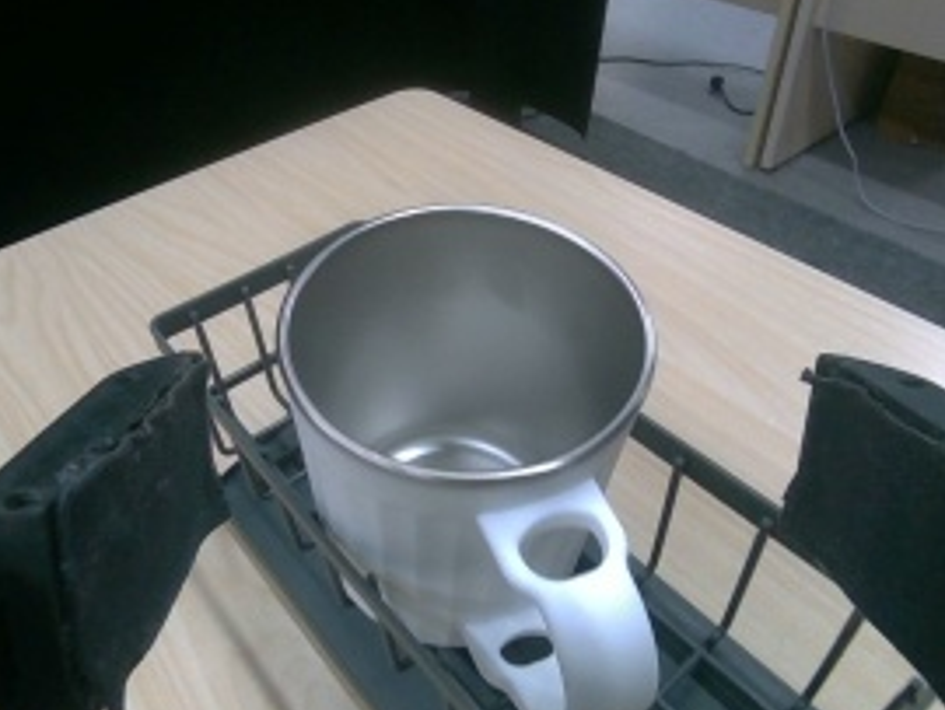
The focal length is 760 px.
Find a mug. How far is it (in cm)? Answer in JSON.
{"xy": [463, 428], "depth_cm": 25.5}
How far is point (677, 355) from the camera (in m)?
0.38
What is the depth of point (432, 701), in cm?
24.3
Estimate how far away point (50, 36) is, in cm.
77.8
